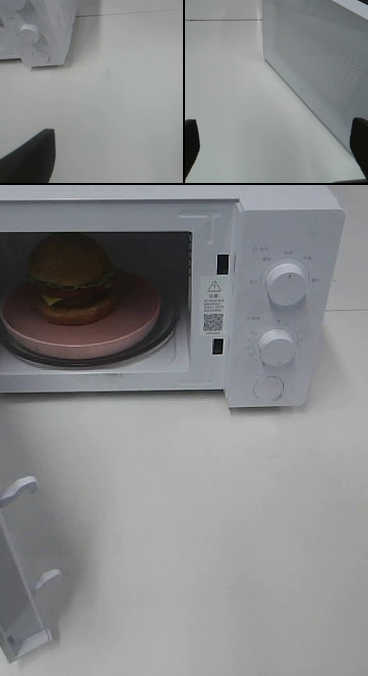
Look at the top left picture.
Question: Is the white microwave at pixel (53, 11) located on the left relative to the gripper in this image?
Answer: Yes.

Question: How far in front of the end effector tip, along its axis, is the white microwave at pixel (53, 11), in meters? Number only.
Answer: 0.398

